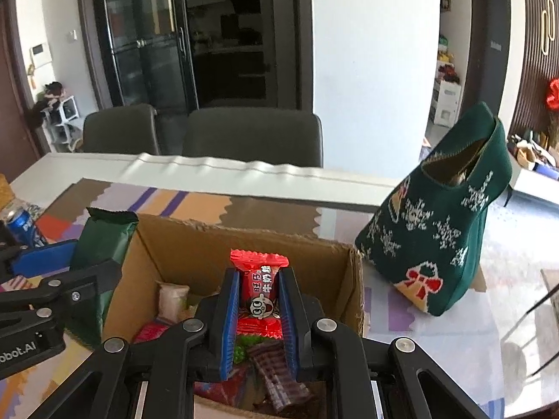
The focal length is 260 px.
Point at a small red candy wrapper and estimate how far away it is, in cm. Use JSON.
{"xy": [258, 290], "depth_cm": 11.2}
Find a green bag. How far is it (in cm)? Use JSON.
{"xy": [421, 240], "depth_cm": 25.1}
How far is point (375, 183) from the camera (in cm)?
53.2
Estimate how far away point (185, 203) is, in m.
0.519
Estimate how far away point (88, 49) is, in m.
1.325
